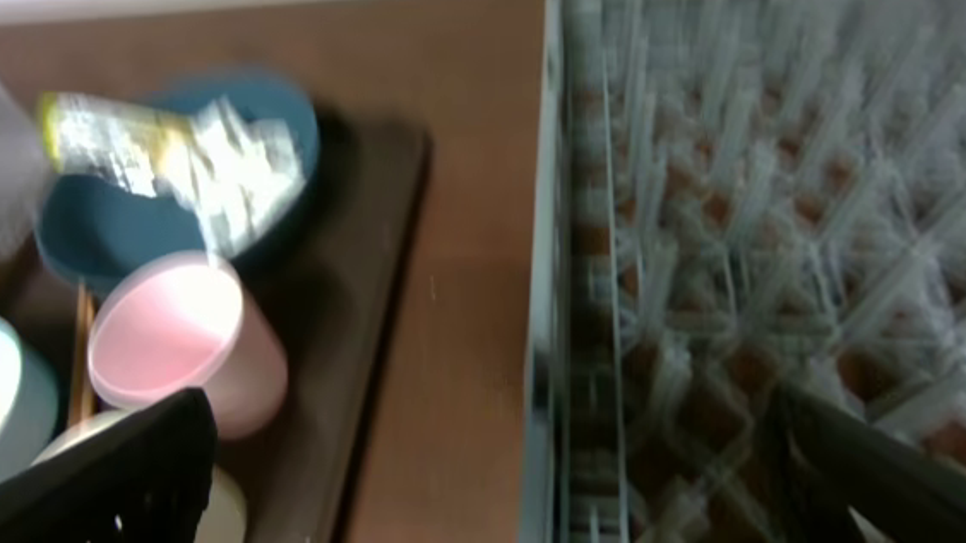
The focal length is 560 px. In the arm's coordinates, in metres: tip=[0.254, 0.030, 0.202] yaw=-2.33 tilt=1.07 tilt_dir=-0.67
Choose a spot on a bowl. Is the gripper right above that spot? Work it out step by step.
Bowl: pixel (107, 228)
Going straight down, the gripper lands: below the picture
Offset right in the picture ~ -0.308 m
Offset up in the picture ~ 0.212 m
Picture right, in the arm's axes = (cos(yaw), sin(yaw)) = (cos(-2.33), sin(-2.33)) = (-0.688, -0.725)
Picture up, in the arm's axes = (-sin(yaw), cos(yaw)) = (0.725, -0.688)
Move = offset right * picture right + offset up * picture up = -0.308 * (-0.688, -0.725) + 0.212 * (0.725, -0.688) = (0.366, 0.077) m
Goal = tip + move = (0.254, 0.030) + (0.366, 0.077) = (0.620, 0.107) m
Distance to move = sqrt(0.366**2 + 0.077**2) = 0.374 m
Lined up (within 0.02 m)? 0.374 >= 0.02, so no
